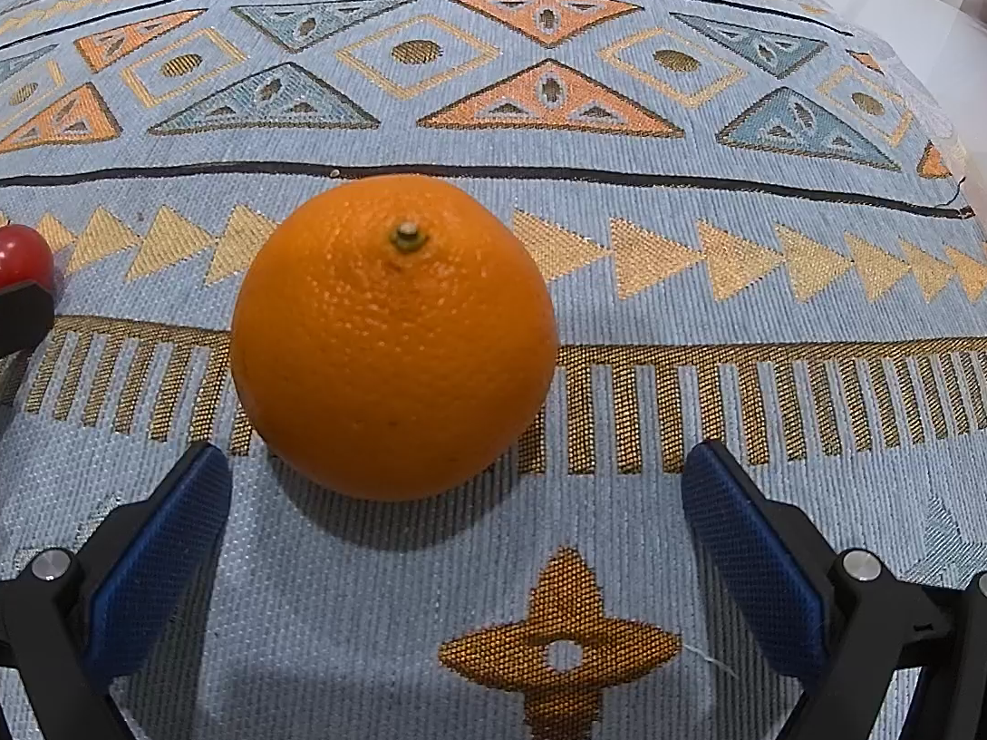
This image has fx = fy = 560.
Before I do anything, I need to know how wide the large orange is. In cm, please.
5.2
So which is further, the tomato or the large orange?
tomato
